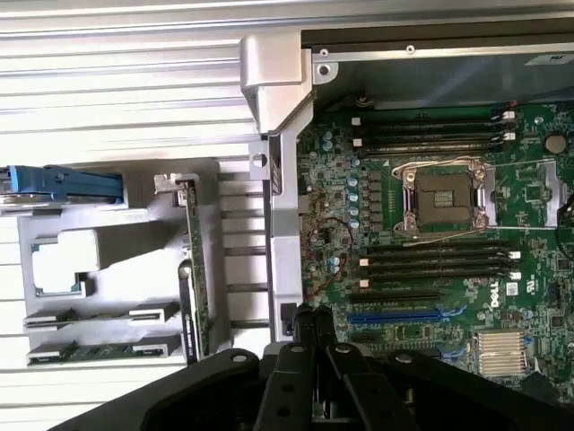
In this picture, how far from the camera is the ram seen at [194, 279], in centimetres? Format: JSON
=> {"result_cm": 29.6}
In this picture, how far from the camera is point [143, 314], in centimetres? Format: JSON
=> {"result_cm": 35.5}
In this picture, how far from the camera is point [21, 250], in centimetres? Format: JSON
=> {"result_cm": 37.4}
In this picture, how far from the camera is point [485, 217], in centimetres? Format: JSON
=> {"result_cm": 34.5}
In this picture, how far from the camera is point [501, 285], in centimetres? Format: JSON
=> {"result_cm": 35.3}
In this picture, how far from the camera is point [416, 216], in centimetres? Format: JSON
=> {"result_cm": 35.0}
